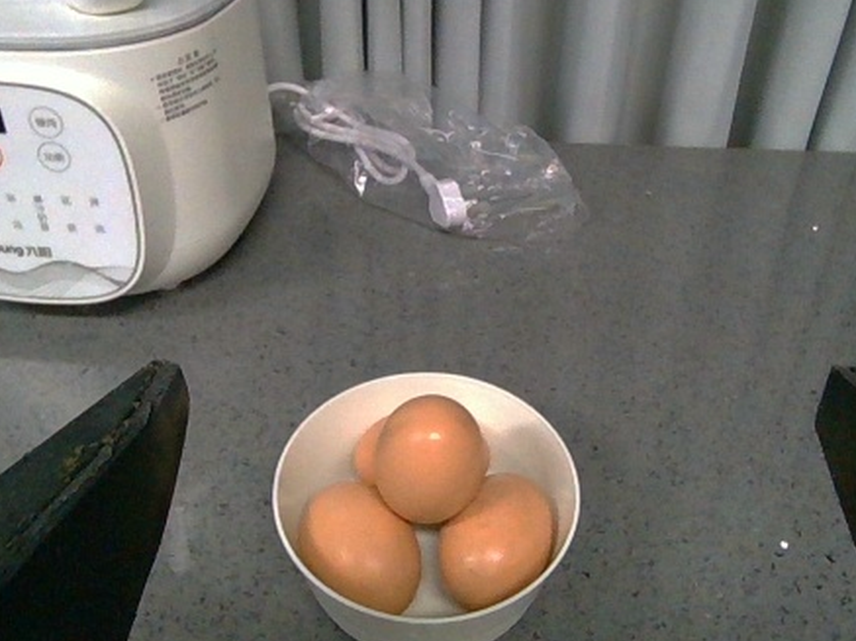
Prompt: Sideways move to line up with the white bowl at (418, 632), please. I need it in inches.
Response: left 0.4 in

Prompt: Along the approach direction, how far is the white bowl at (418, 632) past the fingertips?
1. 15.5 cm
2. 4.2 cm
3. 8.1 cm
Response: 3.

